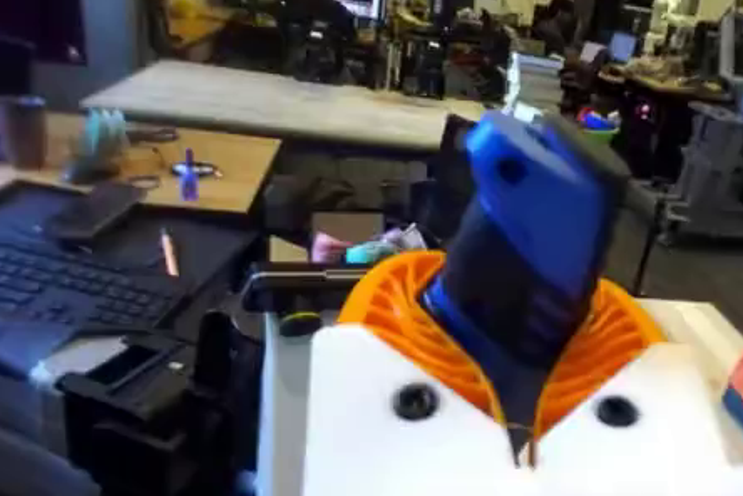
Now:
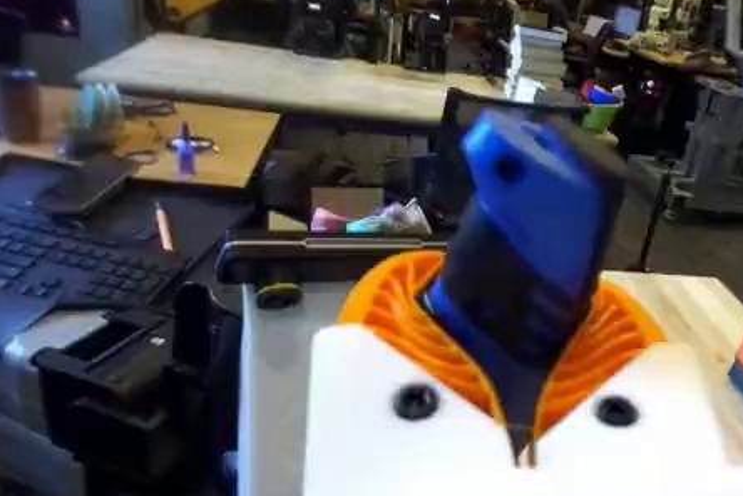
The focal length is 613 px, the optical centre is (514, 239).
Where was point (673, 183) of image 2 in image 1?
[668, 207]
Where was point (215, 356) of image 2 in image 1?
[232, 383]
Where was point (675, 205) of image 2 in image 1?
[670, 229]
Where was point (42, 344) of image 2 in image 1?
[66, 369]
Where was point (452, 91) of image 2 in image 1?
[451, 117]
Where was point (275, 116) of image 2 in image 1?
[276, 142]
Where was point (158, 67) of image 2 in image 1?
[161, 94]
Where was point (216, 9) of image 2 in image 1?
[218, 36]
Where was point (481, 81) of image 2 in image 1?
[479, 107]
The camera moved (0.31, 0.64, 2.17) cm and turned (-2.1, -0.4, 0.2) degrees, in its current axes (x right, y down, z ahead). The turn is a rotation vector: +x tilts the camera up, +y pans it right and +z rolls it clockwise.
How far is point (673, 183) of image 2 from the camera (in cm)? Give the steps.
In image 1: (668, 207)
Lens distortion: small
Without the rotation = (668, 207) rotated by (2.1, 0.4, -0.2) degrees = (673, 184)
Parallax in y = 184 - 183 = 1 px, too small to triangulate
Depth by eye ≈ 404.4 cm
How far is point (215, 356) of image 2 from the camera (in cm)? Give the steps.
In image 1: (232, 383)
Lens distortion: small
Without the rotation = (232, 383) rotated by (2.1, 0.4, -0.2) degrees = (240, 360)
Parallax in x = 240 - 215 = 25 px
Pixels from centre = 240 - 514 = -274 px
Depth = (focal length × move right - pixels from centre × move ahead) / parallax = (613 × 0.31 - (-274) × 2.17) / 25 = (190.03 - (-594.58)) / 25 = 784.61 / 25 = 31.4 cm
